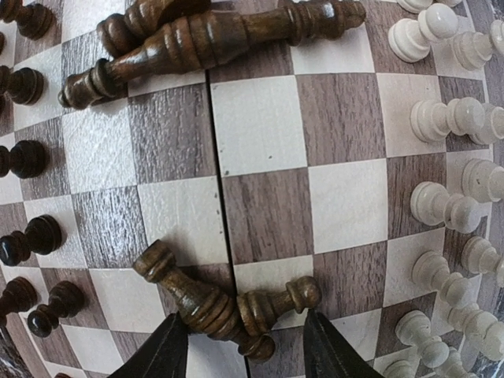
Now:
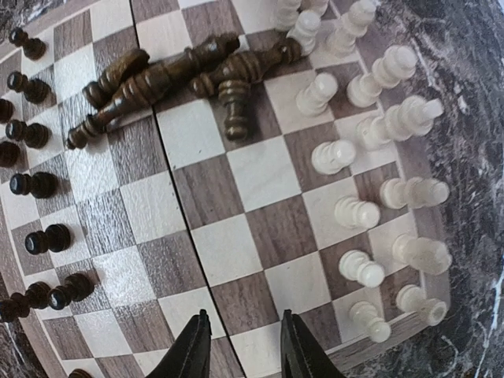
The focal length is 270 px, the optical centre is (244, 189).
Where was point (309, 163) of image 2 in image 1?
[406, 204]
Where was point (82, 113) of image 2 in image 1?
[95, 60]
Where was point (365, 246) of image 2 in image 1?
[428, 308]
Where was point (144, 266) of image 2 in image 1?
[160, 295]
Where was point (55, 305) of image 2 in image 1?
[36, 331]
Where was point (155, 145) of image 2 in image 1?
[202, 132]
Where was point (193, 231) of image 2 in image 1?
[237, 266]
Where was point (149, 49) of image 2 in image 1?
out of view
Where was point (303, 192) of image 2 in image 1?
[389, 239]
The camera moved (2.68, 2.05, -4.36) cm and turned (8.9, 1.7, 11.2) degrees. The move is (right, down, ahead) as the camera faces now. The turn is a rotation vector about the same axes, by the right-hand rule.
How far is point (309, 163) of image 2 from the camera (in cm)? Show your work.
Match in image 1: (406, 204)
Lens distortion: too large to triangulate
Depth: about 13.3 cm
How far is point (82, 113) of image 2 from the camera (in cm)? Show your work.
Match in image 1: (95, 60)
Lens distortion: too large to triangulate
Depth: about 12.9 cm
